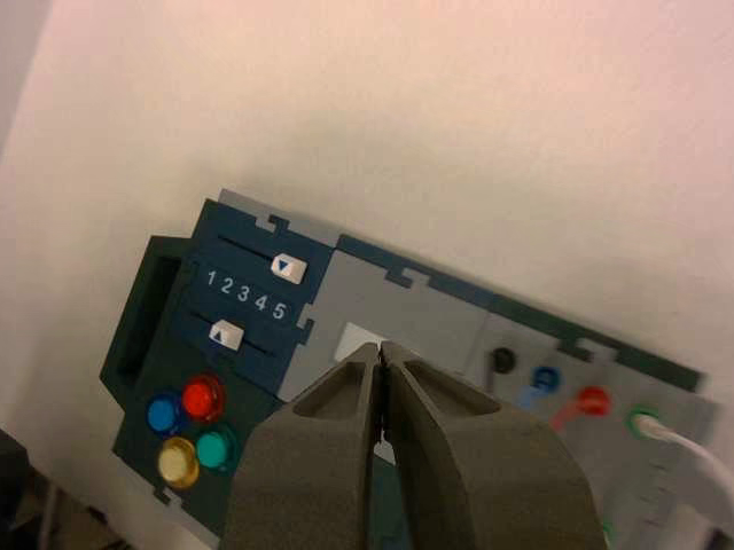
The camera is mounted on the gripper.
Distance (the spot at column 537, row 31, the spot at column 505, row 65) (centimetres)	3
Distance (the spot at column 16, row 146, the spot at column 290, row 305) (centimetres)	49
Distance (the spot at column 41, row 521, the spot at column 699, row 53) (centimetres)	59
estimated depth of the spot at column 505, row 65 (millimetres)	360
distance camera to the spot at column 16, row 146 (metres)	0.57
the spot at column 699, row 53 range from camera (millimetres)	314
